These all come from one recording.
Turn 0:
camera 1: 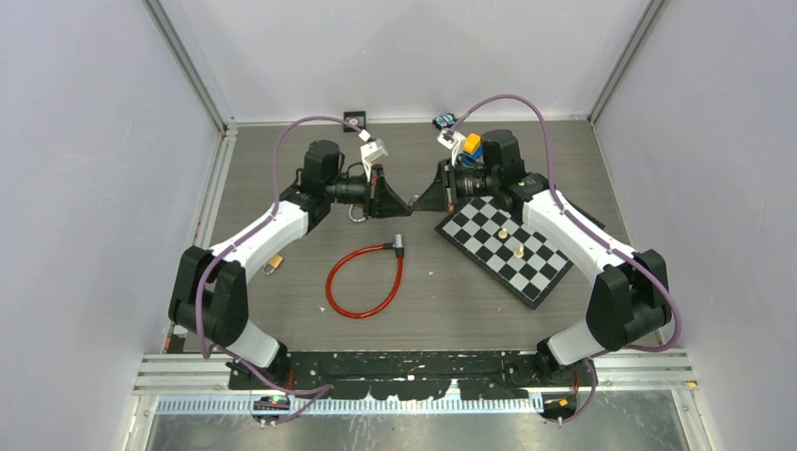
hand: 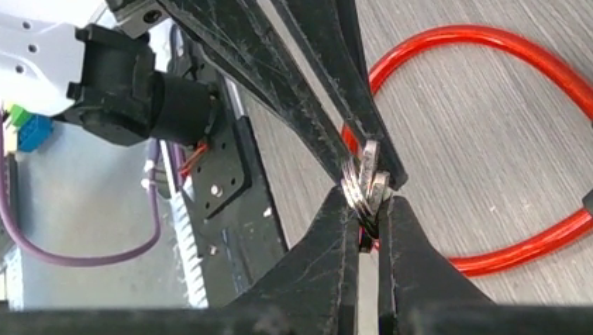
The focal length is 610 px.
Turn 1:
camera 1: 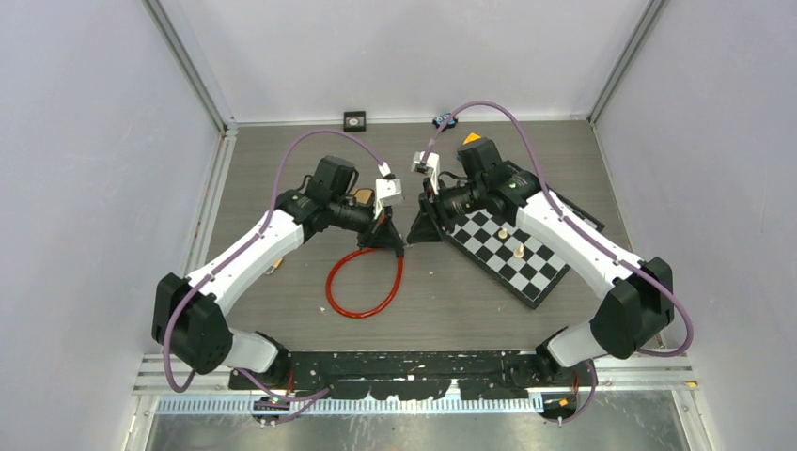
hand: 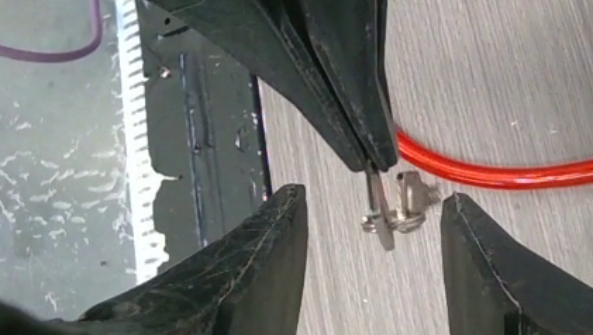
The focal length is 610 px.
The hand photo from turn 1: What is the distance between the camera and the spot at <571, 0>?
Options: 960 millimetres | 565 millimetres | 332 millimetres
332 millimetres
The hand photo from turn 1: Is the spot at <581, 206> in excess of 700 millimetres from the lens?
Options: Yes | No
No
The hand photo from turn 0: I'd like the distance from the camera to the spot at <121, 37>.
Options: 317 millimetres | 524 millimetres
524 millimetres
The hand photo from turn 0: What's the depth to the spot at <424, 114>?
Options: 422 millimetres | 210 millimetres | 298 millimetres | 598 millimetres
422 millimetres
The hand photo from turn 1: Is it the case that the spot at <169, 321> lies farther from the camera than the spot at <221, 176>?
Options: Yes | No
No
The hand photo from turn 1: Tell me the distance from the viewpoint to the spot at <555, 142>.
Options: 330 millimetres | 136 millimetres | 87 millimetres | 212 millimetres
330 millimetres
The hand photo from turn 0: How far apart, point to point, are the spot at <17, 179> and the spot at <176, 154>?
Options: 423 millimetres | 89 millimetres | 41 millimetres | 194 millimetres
423 millimetres
